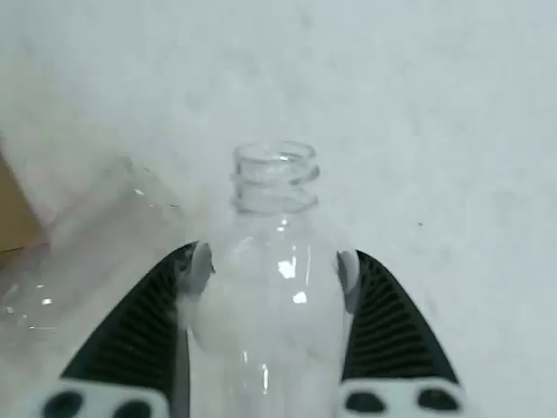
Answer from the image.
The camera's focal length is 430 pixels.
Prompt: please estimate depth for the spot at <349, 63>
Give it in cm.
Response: 22.1

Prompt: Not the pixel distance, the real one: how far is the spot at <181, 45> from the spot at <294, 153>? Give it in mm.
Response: 83

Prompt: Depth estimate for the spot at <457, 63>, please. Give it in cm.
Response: 21.6

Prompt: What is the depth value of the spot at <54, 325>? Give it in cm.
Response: 23.1

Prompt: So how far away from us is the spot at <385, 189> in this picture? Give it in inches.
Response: 8.7

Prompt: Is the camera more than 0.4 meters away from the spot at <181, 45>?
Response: No

